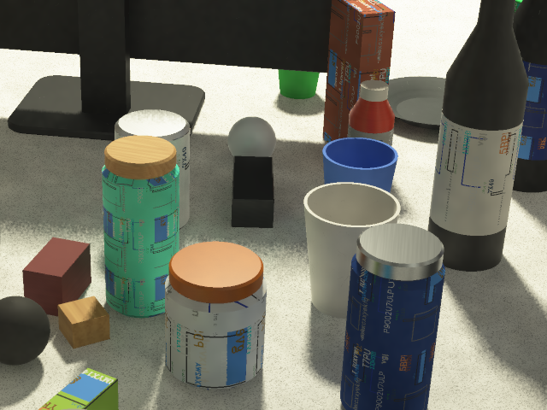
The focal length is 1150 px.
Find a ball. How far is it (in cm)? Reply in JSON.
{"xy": [251, 137], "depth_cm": 127.0}
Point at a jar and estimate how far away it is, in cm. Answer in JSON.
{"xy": [392, 319], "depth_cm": 84.2}
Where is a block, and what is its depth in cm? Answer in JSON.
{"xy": [84, 322], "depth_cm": 96.5}
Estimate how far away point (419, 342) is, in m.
0.857
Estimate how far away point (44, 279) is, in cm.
100.0
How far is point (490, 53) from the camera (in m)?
1.025
